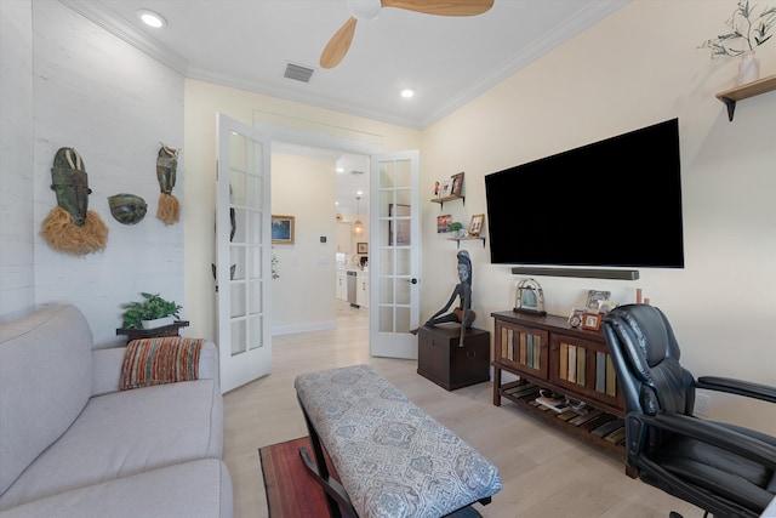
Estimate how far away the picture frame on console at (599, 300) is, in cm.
215.0
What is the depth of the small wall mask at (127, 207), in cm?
235.9
